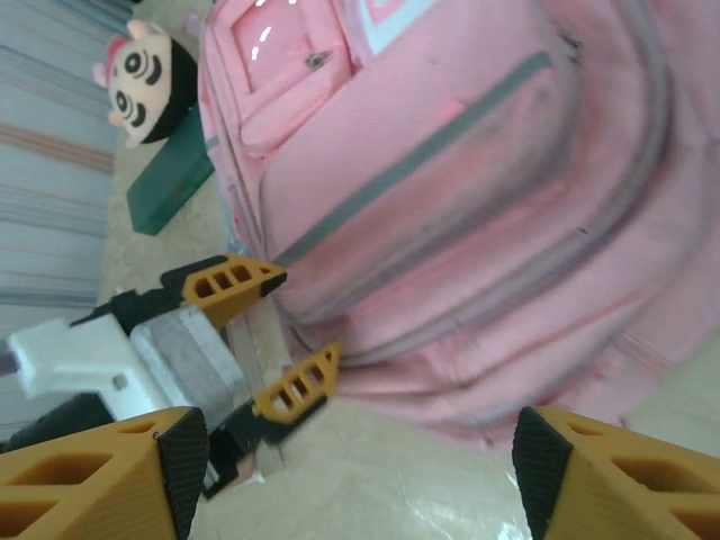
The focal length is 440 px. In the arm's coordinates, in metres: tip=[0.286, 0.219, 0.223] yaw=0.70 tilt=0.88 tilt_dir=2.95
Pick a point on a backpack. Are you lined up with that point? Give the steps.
Backpack: at (474, 289)
Going straight down, the gripper lands at: (552, 389)
Gap right in the image ≈ -0.028 m
Gap up in the image ≈ 0.049 m
Image right, in the arm's axes = (cos(yaw), sin(yaw)) = (cos(0.70), sin(0.70)) = (0.765, 0.644)
Image up, in the arm's axes = (-sin(yaw), cos(yaw)) = (-0.644, 0.765)
Move = gap right × image right + gap up × image up = -0.028 × (0.765, 0.644) + 0.049 × (-0.644, 0.765) = (-0.053, 0.019) m
Goal = tip + move = (0.286, 0.219) + (-0.053, 0.019) = (0.233, 0.238) m
Distance to move = √((-0.053)² + 0.019²) = 0.056 m
Lined up (within 0.02 m)? 0.056 ≥ 0.02, so no
